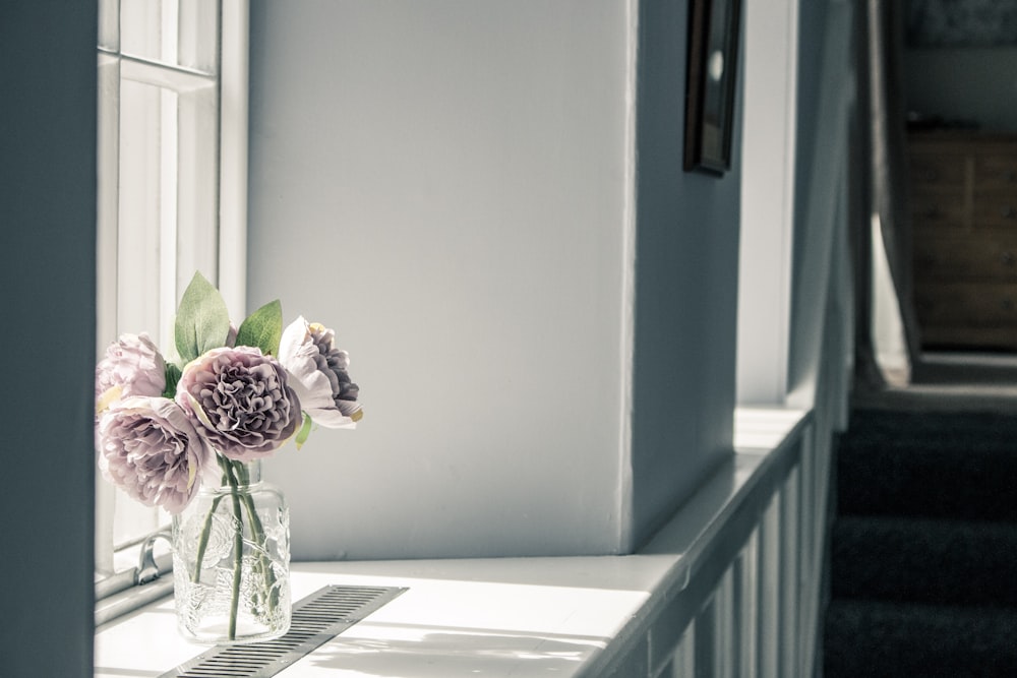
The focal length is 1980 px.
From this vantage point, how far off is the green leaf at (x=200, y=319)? 5.1 feet
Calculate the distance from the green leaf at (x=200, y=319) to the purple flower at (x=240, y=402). 0.3 feet
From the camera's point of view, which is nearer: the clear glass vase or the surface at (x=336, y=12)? The clear glass vase
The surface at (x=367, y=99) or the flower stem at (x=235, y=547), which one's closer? The flower stem at (x=235, y=547)
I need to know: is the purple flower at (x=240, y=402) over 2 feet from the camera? Yes
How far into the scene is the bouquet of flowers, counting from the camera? 4.9 feet
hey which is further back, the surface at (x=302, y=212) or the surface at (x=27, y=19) The surface at (x=302, y=212)
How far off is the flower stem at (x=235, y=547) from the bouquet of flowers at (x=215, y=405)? 0.4 feet
